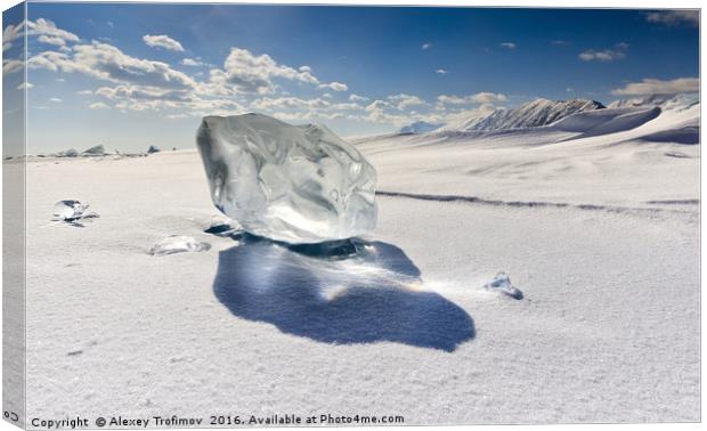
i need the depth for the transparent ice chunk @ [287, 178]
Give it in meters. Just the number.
1.744
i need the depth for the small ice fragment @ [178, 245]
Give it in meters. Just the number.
1.778
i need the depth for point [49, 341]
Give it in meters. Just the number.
1.332
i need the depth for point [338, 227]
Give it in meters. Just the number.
1.777
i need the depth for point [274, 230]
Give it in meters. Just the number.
1.788
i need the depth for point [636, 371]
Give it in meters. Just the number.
1.356
